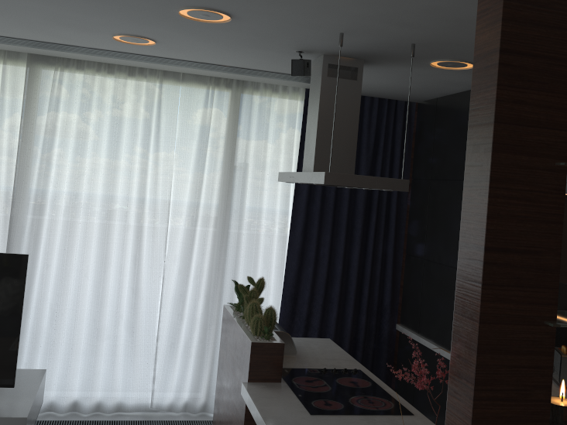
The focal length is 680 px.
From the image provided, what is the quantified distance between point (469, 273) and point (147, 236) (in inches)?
158

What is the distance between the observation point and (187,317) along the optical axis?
529 cm

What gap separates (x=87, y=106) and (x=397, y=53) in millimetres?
2439

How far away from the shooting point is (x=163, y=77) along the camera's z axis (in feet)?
16.8

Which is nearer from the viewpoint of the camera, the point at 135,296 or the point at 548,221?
the point at 548,221

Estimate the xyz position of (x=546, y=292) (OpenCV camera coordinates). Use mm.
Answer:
(537, 162, 1398)

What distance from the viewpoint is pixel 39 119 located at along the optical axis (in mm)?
4959

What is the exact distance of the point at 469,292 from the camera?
4.63ft

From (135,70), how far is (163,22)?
5.69ft

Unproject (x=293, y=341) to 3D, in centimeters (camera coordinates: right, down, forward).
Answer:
(6, 78, 421)

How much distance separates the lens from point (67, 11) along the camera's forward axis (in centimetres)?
342

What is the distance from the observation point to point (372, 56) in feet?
12.5

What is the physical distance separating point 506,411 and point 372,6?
1.88m

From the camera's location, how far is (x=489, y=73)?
1.38 m

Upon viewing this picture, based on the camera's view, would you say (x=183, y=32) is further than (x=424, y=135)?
No

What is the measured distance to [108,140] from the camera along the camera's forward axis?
507cm

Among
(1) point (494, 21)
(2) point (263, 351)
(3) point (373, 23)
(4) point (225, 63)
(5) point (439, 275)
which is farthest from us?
(5) point (439, 275)

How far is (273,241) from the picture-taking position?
5393mm

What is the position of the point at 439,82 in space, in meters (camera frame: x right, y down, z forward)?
(1.04, -0.86, 4.46)

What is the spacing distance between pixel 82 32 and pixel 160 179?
4.99 feet

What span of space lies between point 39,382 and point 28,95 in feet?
6.66

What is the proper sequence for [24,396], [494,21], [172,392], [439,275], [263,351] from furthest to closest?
[172,392]
[439,275]
[24,396]
[263,351]
[494,21]

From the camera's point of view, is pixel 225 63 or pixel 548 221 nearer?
pixel 548 221
